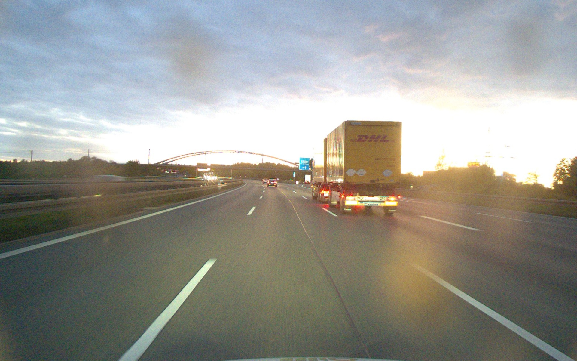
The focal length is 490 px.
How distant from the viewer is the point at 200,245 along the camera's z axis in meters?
10.8

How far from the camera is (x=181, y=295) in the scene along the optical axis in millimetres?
6266

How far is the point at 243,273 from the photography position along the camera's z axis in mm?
7770

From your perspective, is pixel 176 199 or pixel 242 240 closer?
pixel 242 240

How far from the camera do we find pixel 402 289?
670cm

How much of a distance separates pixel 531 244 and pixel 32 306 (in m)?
10.5

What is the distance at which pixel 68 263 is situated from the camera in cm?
842

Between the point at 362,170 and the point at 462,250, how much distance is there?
976 centimetres

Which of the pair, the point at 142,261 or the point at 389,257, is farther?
the point at 389,257

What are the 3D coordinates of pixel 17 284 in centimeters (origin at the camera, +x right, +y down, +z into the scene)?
(-381, 141, 672)

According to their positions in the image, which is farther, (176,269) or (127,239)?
(127,239)

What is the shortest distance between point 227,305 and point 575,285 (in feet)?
16.0

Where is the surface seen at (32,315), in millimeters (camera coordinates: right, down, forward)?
(-2864, 1438, 5331)

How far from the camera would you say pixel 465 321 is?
207 inches

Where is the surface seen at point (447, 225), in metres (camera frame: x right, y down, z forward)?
(5.20, 1.53, 16.39)

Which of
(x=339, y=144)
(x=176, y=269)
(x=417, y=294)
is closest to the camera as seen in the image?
(x=417, y=294)

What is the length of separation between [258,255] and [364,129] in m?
11.5

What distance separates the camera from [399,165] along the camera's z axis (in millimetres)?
20177

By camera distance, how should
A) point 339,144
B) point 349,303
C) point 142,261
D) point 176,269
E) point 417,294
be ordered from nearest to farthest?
point 349,303
point 417,294
point 176,269
point 142,261
point 339,144

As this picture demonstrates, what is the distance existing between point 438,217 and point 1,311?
55.7ft

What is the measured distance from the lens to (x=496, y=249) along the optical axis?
35.1ft

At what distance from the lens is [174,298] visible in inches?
237

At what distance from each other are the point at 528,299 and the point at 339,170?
16959 millimetres
